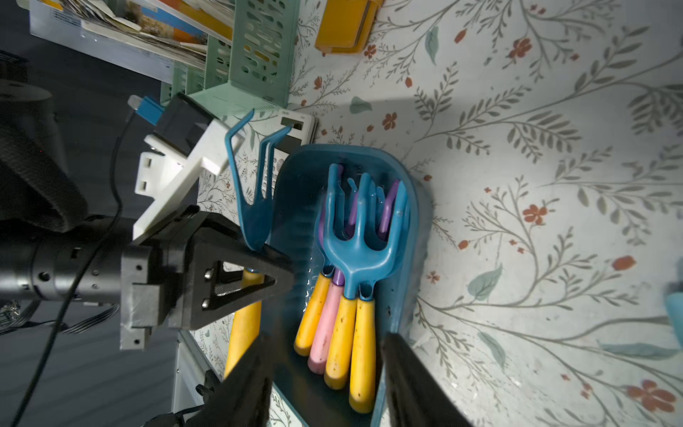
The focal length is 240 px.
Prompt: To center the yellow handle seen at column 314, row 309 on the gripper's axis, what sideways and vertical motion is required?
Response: Left: 2.0cm, then down: 12.4cm.

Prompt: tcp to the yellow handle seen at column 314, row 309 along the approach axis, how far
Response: Approx. 13.0cm.

